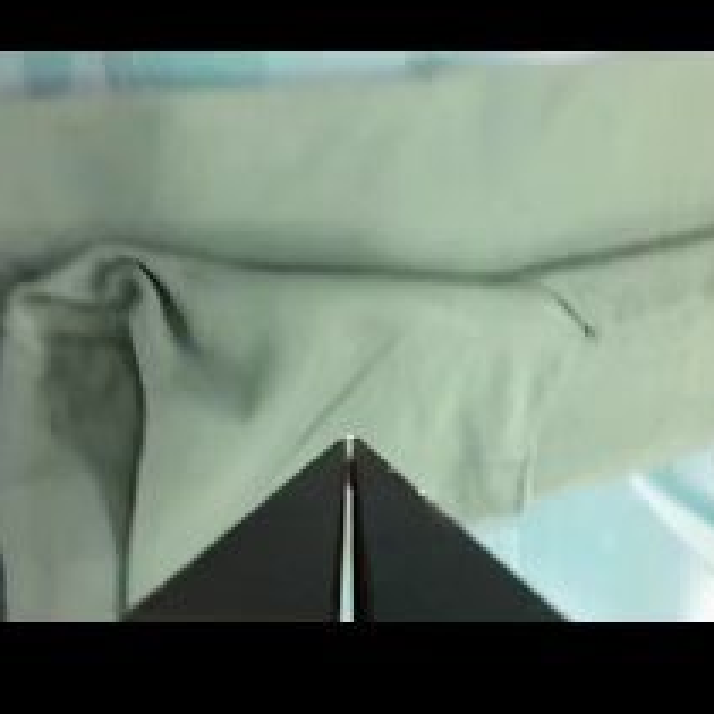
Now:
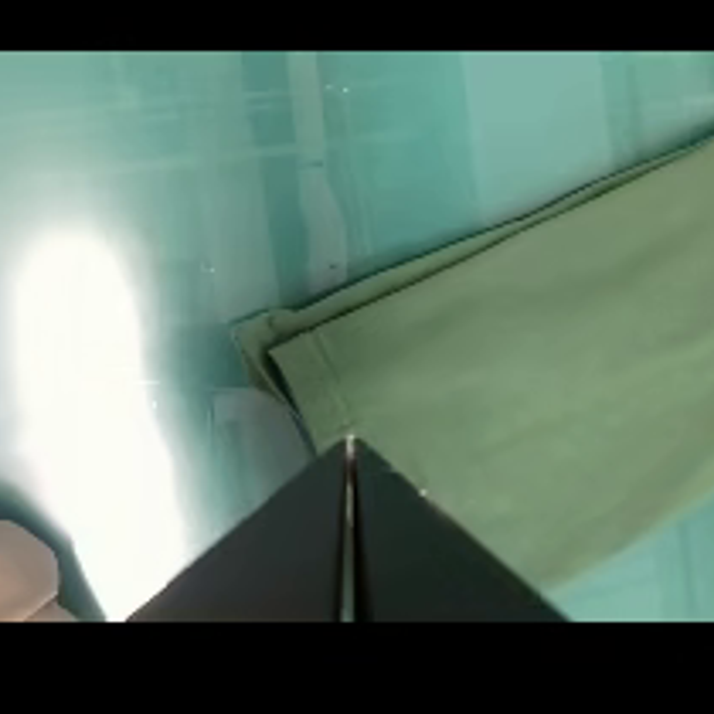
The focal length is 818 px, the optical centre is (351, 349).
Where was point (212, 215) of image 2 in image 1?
out of view
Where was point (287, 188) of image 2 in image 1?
out of view
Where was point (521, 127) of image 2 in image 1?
out of view
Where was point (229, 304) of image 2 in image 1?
out of view
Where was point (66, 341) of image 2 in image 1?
out of view
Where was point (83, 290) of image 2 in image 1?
out of view
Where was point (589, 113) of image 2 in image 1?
out of view
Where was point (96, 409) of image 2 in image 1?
out of view
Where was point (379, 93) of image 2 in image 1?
out of view
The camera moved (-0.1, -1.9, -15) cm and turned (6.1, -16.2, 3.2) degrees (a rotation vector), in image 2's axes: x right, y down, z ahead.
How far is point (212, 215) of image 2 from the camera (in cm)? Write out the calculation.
Same point in image 1: out of view, so can't triangulate
Depth by eye ≈ 38.2 cm
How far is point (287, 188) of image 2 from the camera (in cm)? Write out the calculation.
Same point in image 1: out of view, so can't triangulate
Depth by eye ≈ 38.8 cm
